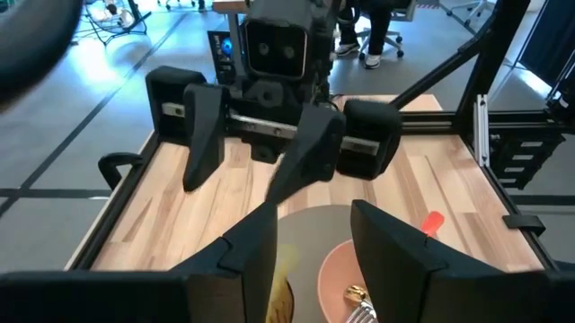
To land the fingertips on the bowl at [341, 287], translate the gripper 63 millimeters right, 248 millimeters down and 229 millimeters forward.
To land the fingertips on the orange handle at [433, 221], translate the gripper 180 millimeters right, 146 millimeters down and 239 millimeters forward.
